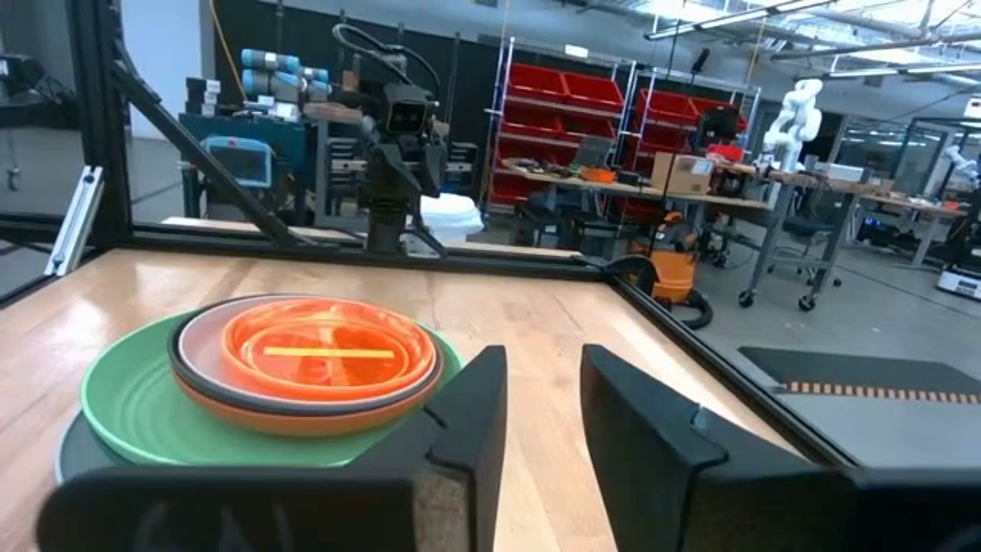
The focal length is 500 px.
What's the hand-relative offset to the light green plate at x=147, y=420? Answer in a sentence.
Head 23.1 cm to the left, 14.0 cm down and 16.6 cm forward.

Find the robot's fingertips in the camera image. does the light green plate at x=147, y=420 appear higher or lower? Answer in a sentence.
The light green plate at x=147, y=420 is lower in the camera image.

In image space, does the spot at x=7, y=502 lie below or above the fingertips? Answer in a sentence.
The spot at x=7, y=502 appears below the fingertips in the picture.

